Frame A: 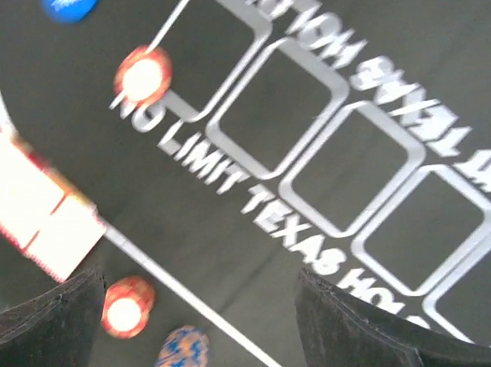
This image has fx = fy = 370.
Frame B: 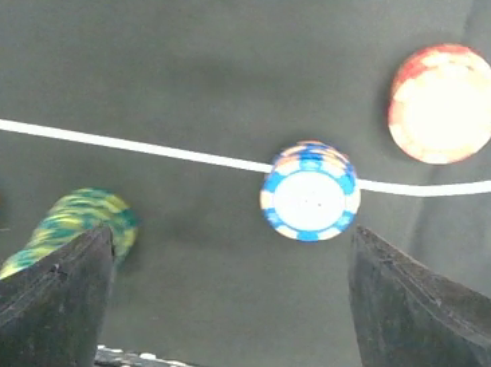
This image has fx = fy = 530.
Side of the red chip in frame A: left.
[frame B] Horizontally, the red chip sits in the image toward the right.
